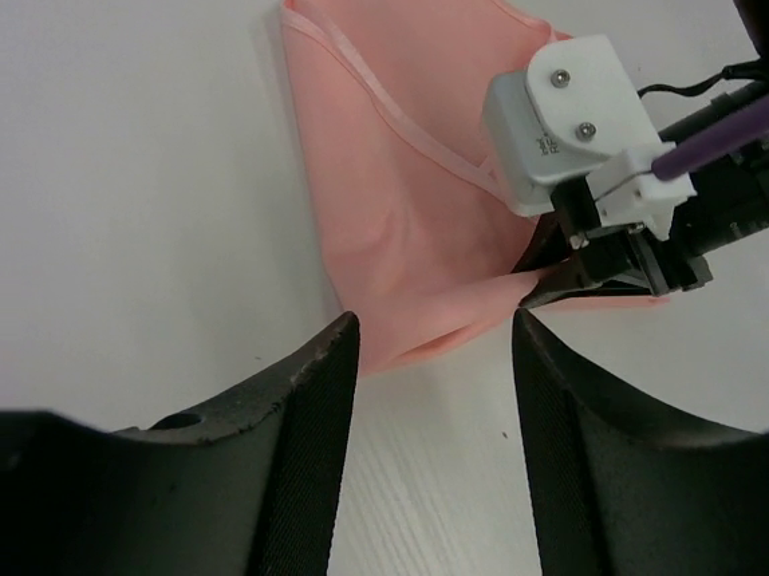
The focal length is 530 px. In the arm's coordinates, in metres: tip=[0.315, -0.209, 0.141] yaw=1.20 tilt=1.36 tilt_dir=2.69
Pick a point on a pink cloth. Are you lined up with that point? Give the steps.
Pink cloth: at (397, 36)
Going straight down, the gripper lands at: (340, 406)
Offset right in the picture ≈ 0.017 m
Offset up in the picture ≈ 0.250 m
Picture right, in the arm's axes = (cos(yaw), sin(yaw)) = (cos(1.20), sin(1.20)) = (0.362, 0.932)
Picture up, in the arm's axes = (-sin(yaw), cos(yaw)) = (-0.932, 0.362)
Move = offset right · picture right + offset up · picture up = 0.017 · (0.362, 0.932) + 0.250 · (-0.932, 0.362) = (-0.227, 0.106) m
New position = tip + move = (0.315, -0.209) + (-0.227, 0.106) = (0.088, -0.103) m
Distance to move = √((-0.227)² + 0.106²) = 0.251 m
Lined up (within 0.02 m)? 0.251 ≥ 0.02, so no
